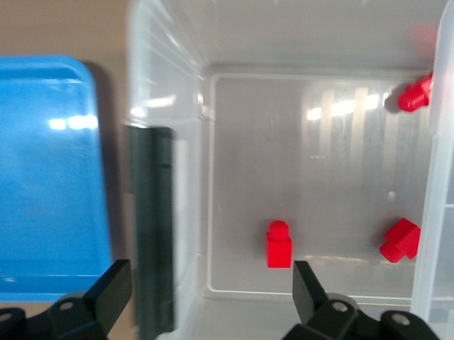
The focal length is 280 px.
At what distance from the camera does the blue tray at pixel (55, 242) appear? Use metres.

~0.405 metres

Along the approach direction, how far is the box at pixel (274, 92) past the fingertips? Use metres.

~0.204 metres

lateral delta fingertips to the red block at pixel (279, 244)
Use metres.

right 0.074 metres

how much to nudge the hand left or right for the box at pixel (274, 92)
Use metres.

right 0.069 metres

How far past the fingertips, in the pointing direction, is the red block at pixel (279, 244)? Use metres.

~0.181 metres

Should the gripper go up or down in the onboard camera view so it's aimed squarely at the box at pixel (274, 92)?

up

How far left/right must the TCP travel to sit in line with the blue tray? Use metres.

left 0.248 metres

